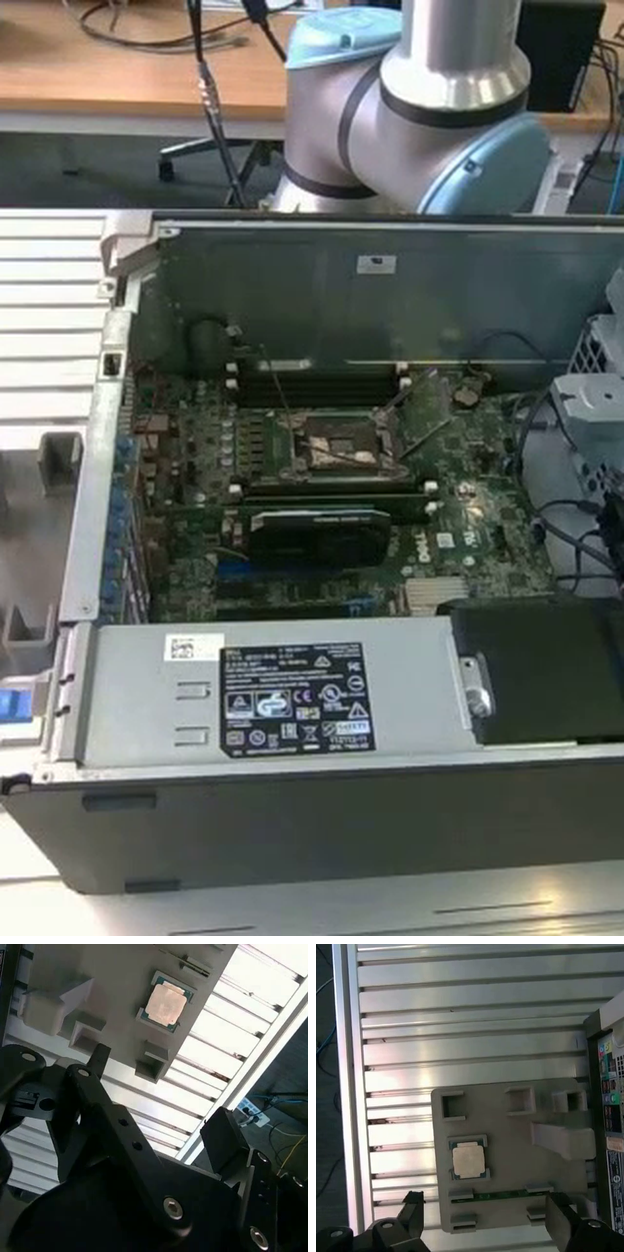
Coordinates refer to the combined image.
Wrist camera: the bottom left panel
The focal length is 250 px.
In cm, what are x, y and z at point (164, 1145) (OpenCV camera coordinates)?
(1.9, 8.7, 46.9)

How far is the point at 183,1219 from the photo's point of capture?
0.202 feet

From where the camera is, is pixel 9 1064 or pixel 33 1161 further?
pixel 33 1161

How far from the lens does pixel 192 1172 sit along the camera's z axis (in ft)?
0.305

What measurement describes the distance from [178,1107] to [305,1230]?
0.333 meters

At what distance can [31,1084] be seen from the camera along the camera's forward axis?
3.62 inches

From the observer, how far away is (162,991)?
1.011 ft

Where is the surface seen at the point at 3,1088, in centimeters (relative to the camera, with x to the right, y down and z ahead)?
(-4.6, -0.3, 7.6)

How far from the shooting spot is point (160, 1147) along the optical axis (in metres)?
0.470

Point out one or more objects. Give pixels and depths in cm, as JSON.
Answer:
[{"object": "cpu", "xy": [167, 1006], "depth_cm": 31.7}]

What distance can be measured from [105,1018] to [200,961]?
0.453 ft

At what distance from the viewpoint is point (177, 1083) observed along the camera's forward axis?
40.1cm

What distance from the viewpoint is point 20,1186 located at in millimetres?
537

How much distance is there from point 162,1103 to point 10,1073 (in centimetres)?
34.5

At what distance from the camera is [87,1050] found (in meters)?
0.328

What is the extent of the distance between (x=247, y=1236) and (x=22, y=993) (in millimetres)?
372

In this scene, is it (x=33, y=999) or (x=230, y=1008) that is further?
(x=230, y=1008)

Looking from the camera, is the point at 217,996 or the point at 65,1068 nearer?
the point at 65,1068
